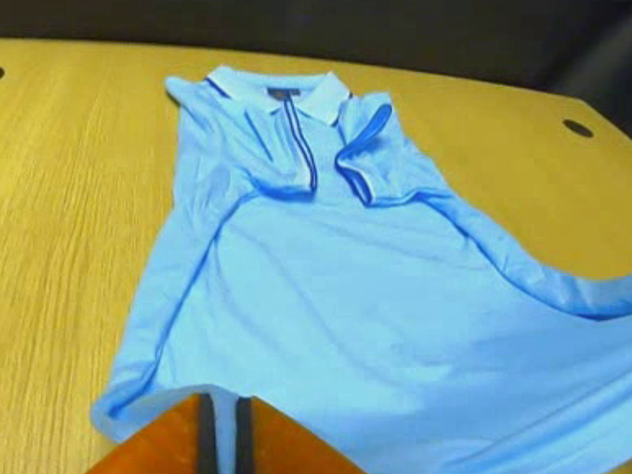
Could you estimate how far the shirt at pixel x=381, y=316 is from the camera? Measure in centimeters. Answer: 33.3 centimeters
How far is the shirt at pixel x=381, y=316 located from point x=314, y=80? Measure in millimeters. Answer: 371 millimeters
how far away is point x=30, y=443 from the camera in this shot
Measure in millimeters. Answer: 206 millimeters
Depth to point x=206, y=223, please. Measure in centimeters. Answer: 34.8 centimeters
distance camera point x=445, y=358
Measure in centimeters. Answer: 31.5 centimeters
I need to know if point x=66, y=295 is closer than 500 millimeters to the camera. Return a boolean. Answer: true
